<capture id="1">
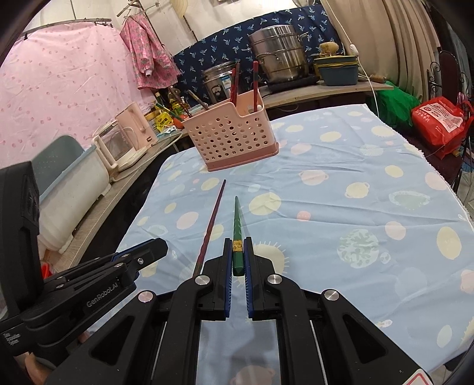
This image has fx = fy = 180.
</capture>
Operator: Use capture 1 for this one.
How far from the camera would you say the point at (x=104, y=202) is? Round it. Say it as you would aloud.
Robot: forty-nine centimetres
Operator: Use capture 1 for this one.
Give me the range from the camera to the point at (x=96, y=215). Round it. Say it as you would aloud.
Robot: forty-three centimetres
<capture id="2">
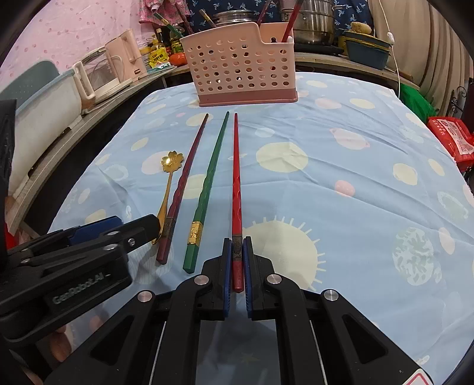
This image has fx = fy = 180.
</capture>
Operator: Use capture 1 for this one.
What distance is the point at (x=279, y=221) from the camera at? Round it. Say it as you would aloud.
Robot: twenty-five centimetres
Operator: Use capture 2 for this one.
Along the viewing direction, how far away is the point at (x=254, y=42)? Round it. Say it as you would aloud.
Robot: twenty centimetres
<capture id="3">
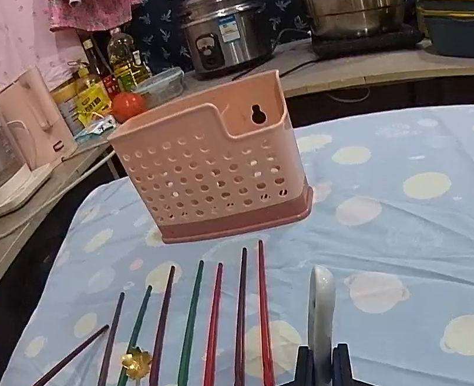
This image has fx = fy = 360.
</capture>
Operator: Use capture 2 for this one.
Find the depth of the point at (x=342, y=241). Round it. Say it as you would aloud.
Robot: eleven centimetres
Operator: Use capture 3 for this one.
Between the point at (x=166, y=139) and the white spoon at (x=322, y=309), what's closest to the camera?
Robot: the white spoon at (x=322, y=309)
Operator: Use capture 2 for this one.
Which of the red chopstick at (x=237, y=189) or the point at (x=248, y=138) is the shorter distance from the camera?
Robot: the red chopstick at (x=237, y=189)
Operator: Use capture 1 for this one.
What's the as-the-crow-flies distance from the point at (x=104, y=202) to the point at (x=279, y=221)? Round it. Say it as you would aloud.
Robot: fifty-six centimetres
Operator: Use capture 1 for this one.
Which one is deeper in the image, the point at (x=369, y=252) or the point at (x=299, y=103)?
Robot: the point at (x=299, y=103)
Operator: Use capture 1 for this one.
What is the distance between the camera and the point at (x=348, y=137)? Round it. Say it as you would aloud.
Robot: thirty-four centimetres
